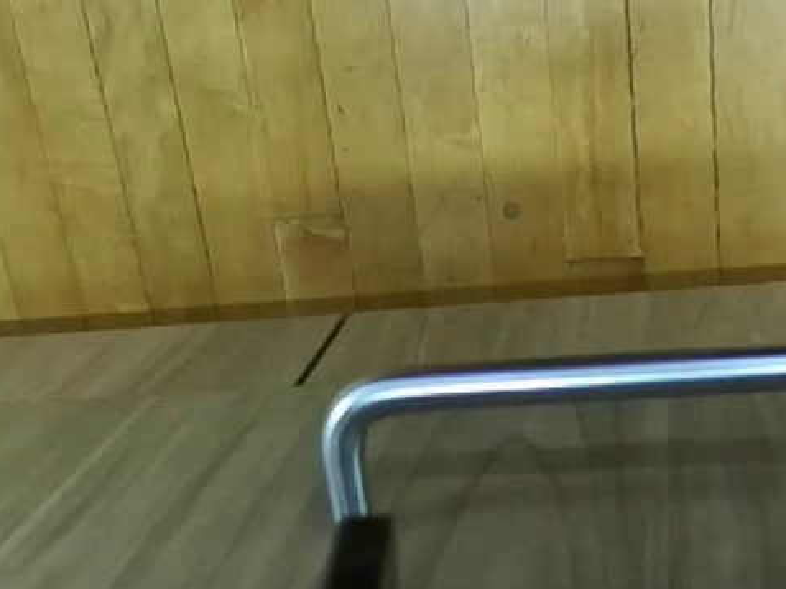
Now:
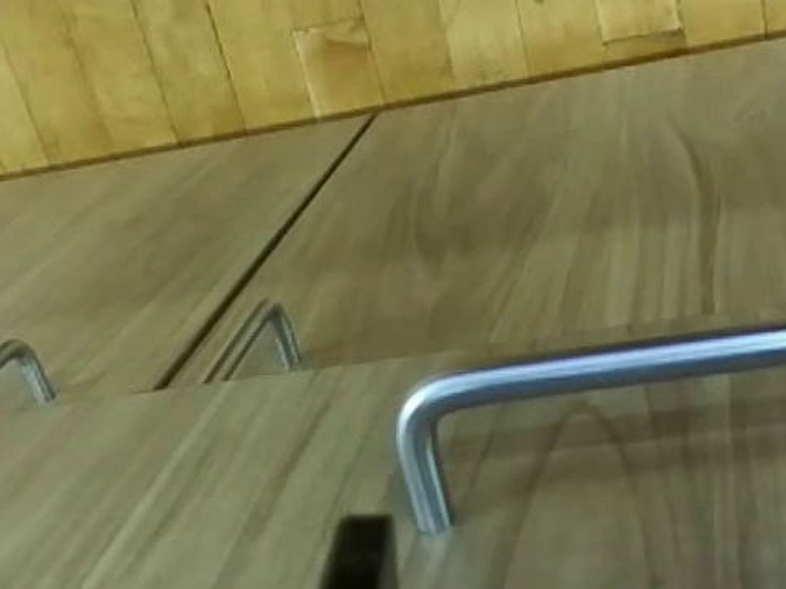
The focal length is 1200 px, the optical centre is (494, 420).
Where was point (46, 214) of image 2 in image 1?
[19, 386]
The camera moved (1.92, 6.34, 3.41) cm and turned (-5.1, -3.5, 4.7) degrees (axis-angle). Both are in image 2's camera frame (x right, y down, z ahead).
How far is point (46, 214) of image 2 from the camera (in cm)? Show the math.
Match in image 1: (19, 386)
Lens distortion: small
With the camera's turn undone = (19, 386) rotated by (5.1, 3.5, -4.7) degrees = (94, 316)
Disparity in y = 316 - 214 = 102 px
Pixels from centre = 316 - 420 = -104 px
Depth = (focal length * move down - pixels from centre * move ahead) / disparity = (1200 * 6.34 - (-104) * 3.41) / 102 = (7608 - (-354.64)) / 102 = 7962.64 / 102 = 78.1 cm
